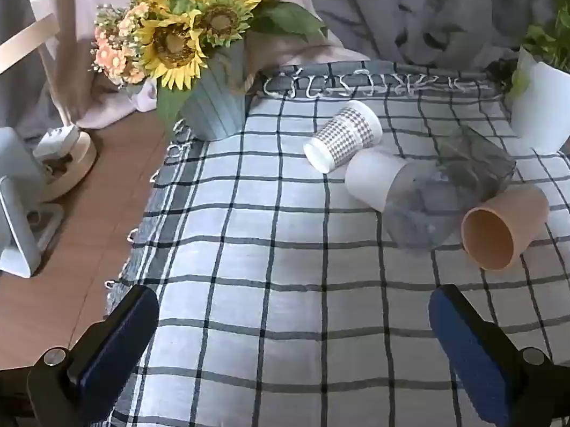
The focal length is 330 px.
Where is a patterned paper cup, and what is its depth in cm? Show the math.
Pixel: (352, 130)
Endpoints: (316, 168), (373, 112)
Span in the image = √((373 − 316)² + (168 − 112)²) = 80 px
Actual span ≈ 11.0 cm
Depth = focal length × actual span ÷ span in the image = 330 × 11.0 ÷ 80 = 45.4 cm
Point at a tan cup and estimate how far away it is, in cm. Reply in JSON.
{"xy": [495, 240], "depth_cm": 32.1}
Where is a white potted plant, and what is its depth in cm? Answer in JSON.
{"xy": [561, 65], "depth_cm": 34.1}
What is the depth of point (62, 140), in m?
0.52
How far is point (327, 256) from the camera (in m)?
0.36
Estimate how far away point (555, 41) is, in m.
0.31
